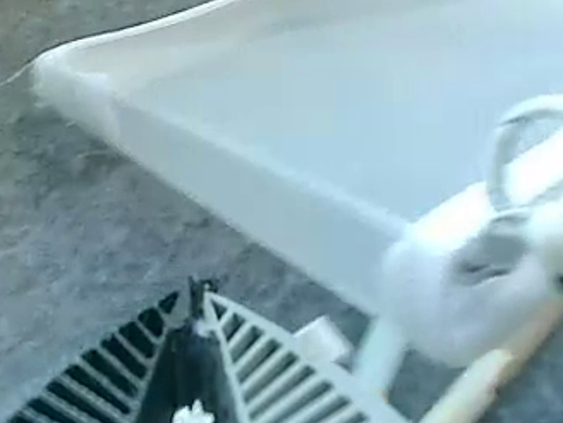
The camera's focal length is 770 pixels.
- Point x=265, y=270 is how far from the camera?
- about 28.2cm
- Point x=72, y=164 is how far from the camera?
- about 33.2cm
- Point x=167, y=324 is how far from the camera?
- about 11.7cm
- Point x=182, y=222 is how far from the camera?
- about 30.2cm
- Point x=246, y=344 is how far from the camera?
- about 11.3cm
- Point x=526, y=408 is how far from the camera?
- about 23.9cm
